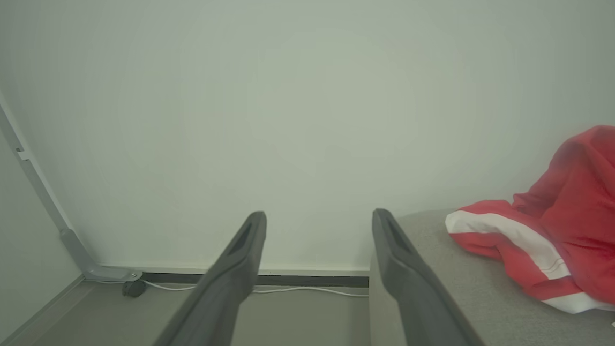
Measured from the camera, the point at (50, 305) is 78 cm away.
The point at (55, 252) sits 81 cm from the camera.
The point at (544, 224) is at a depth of 27 cm.
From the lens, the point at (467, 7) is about 49 cm away.
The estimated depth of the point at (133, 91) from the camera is 66 cm.
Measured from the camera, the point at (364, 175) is 66 cm away.
